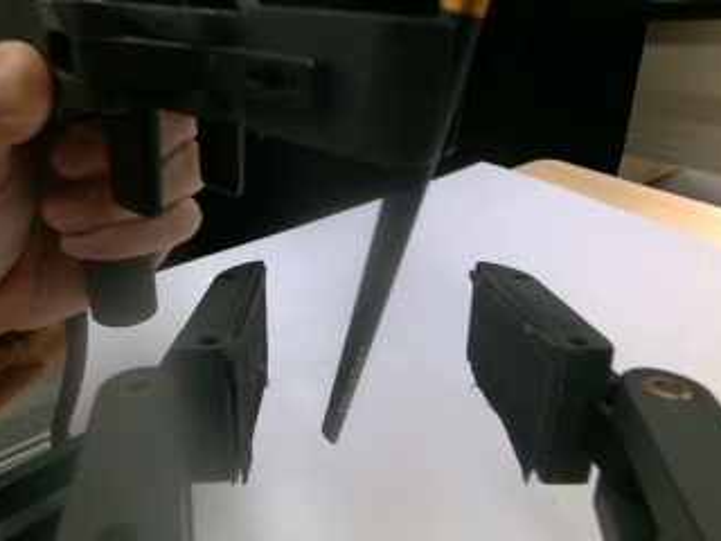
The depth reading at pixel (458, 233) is forty-eight centimetres.
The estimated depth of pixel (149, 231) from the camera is fifteen centimetres.
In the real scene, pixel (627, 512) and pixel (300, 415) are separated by twenty-six centimetres, point to point.
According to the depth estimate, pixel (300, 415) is thirty-one centimetres from the camera.
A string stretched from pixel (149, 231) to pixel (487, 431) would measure twenty-one centimetres.
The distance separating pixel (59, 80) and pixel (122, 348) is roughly thirty-four centimetres.
